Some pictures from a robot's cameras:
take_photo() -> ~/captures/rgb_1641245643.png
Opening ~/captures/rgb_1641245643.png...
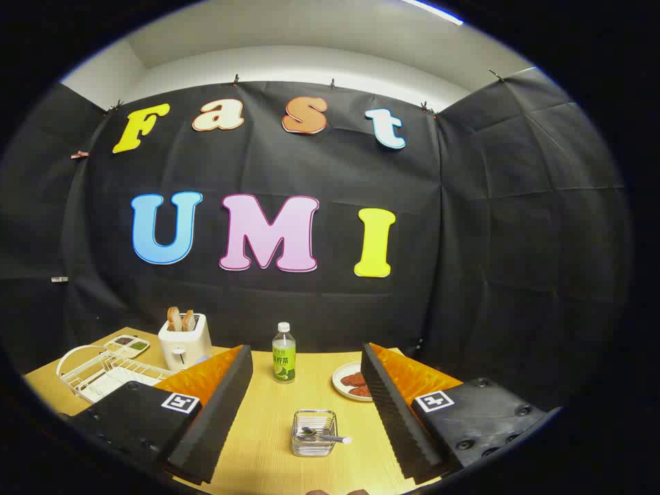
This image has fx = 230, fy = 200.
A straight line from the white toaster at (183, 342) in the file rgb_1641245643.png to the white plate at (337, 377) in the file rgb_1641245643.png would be 421 mm long.
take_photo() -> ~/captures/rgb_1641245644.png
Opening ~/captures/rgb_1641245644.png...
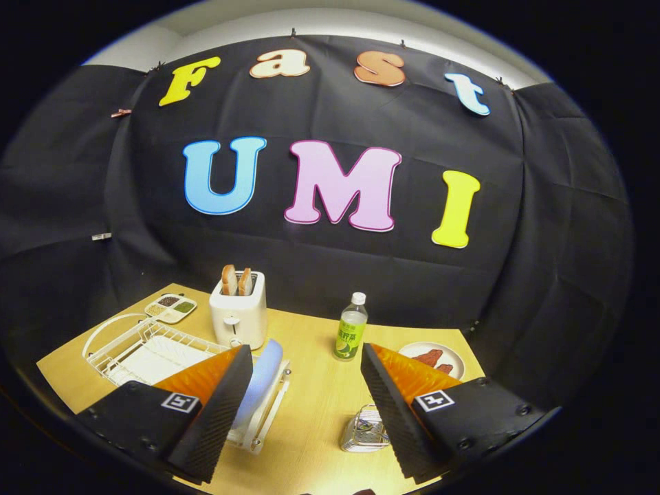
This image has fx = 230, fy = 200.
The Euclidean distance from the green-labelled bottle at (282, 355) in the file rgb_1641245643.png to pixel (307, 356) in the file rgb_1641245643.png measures 235 mm.
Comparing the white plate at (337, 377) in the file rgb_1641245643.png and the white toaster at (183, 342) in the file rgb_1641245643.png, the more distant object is the white plate.
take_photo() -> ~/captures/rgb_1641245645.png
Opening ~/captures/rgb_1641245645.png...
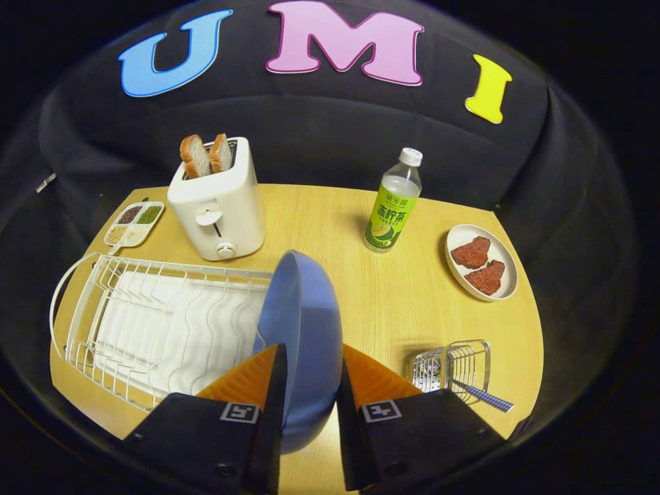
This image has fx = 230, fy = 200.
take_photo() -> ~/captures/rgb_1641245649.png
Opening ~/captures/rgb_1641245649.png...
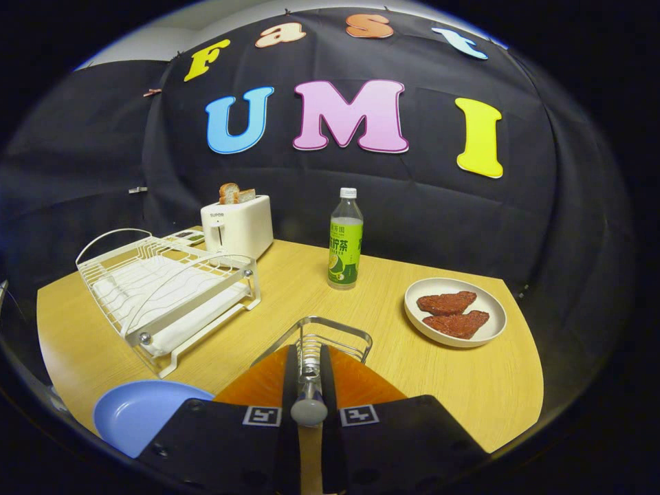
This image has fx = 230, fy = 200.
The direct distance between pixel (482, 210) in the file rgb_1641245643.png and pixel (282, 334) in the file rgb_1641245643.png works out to 916 mm.
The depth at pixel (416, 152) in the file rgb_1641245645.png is 265 mm.
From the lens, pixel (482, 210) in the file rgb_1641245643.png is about 779 mm away.
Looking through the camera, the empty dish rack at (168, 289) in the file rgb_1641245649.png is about 366 mm away.
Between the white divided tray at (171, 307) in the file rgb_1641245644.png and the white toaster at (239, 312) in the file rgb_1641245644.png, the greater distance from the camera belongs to the white divided tray.
